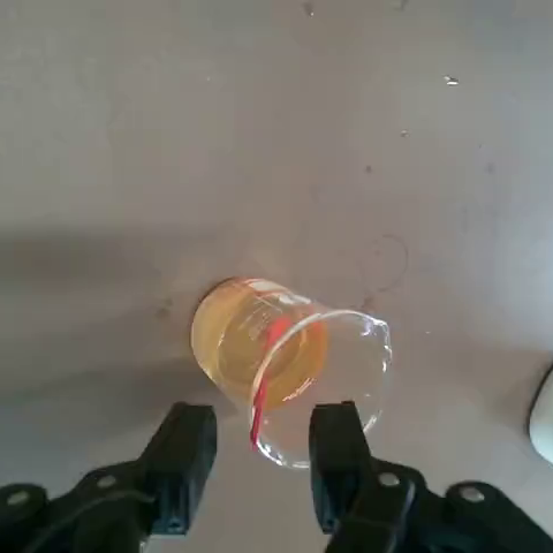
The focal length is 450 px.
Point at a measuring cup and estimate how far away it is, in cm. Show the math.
Location: (292, 360)
Edges: (192, 344), (380, 409)
Size in pixels = sqrt((380 - 192)^2 + (409 - 344)^2) = 199 px
Real size ≈ 11.1 cm
Distance = focal length * real size / size in pixels = 450 * 11.1 / 199 = 25.1 cm
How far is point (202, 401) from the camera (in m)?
0.278
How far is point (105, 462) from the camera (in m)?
0.259
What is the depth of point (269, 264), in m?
0.281
